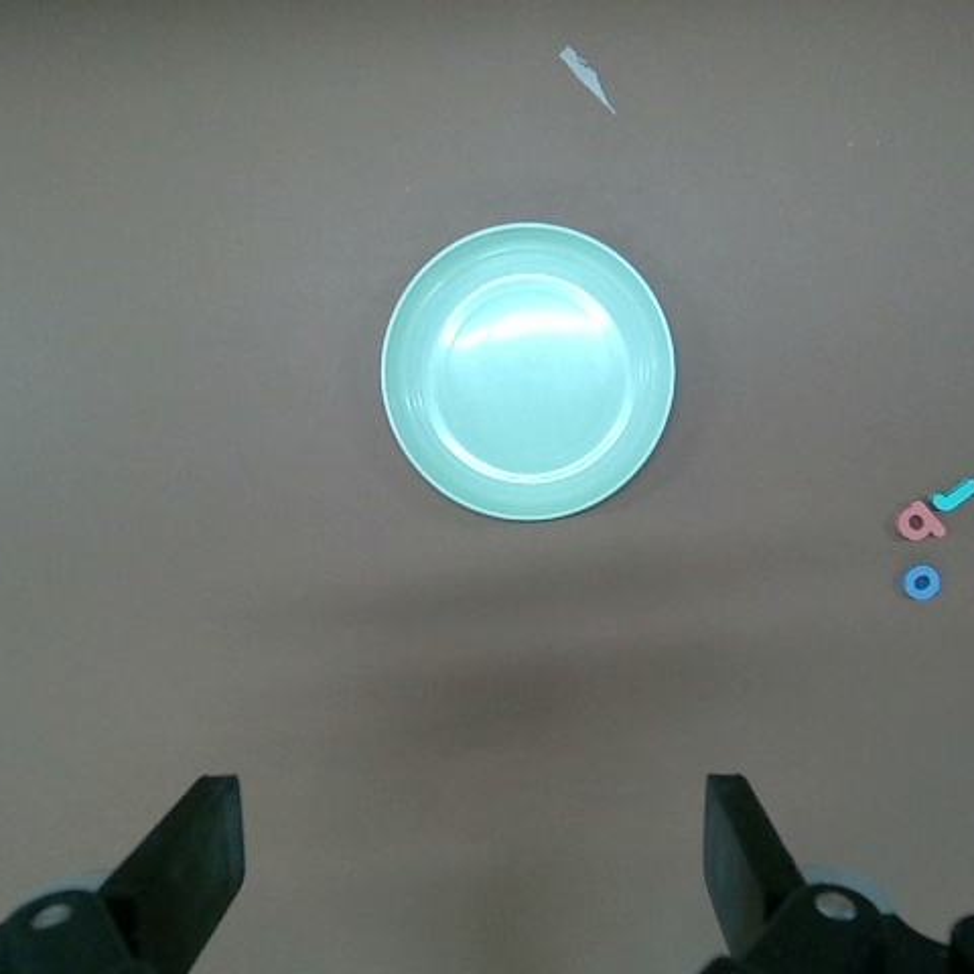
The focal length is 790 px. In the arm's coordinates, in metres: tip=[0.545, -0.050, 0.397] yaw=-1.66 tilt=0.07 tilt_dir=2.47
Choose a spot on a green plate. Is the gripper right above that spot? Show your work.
Green plate: at (526, 370)
Spot straight below the gripper: (532, 504)
Error right in the picture ≈ -0.004 m
Error up in the picture ≈ 0.092 m
Picture right, in the arm's axes = (cos(yaw), sin(yaw)) = (cos(-1.66), sin(-1.66)) = (-0.089, -0.996)
Picture up, in the arm's axes = (-sin(yaw), cos(yaw)) = (0.996, -0.089)
Move = error right · picture right + error up · picture up = -0.004 · (-0.089, -0.996) + 0.092 · (0.996, -0.089) = (0.092, -0.004) m
Goal = tip + move = (0.545, -0.050) + (0.092, -0.004) = (0.637, -0.054) m
Distance to move = √(0.092² + (-0.004)²) = 0.092 m
Lined up (within 0.02 m)? 0.092 ≥ 0.02, so no
